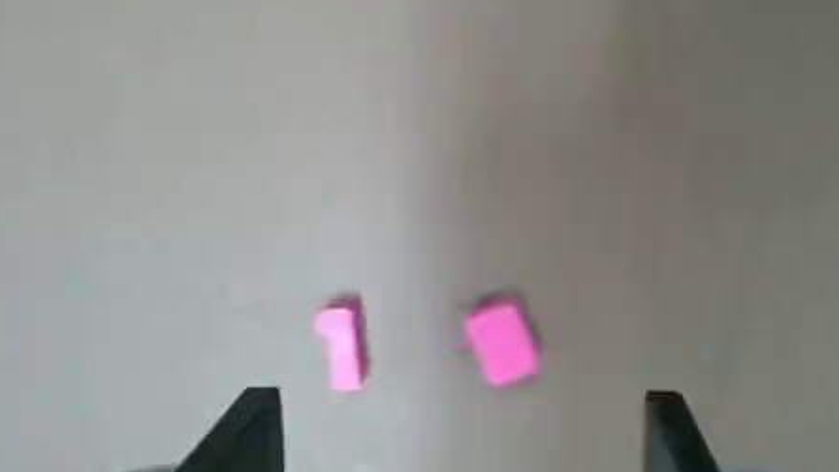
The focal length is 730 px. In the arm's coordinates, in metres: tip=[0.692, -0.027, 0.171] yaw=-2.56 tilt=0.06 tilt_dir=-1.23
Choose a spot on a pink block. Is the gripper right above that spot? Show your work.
Pink block: at (495, 328)
Where the gripper would land: (487, 263)
Gap right in the image ≈ 0.003 m
Gap up in the image ≈ -0.026 m
Image right, in the arm's axes = (cos(yaw), sin(yaw)) = (cos(-2.56), sin(-2.56)) = (-0.836, -0.549)
Image up, in the arm's axes = (-sin(yaw), cos(yaw)) = (0.549, -0.836)
Move = gap right × image right + gap up × image up = 0.003 × (-0.836, -0.549) + (-0.026) × (0.549, -0.836) = (-0.017, 0.020) m
New position = tip + move = (0.692, -0.027) + (-0.017, 0.020) = (0.675, -0.007) m
Distance to move = √((-0.017)² + 0.020²) = 0.026 m
Lined up (within 0.02 m)? 0.026 ≥ 0.02, so no
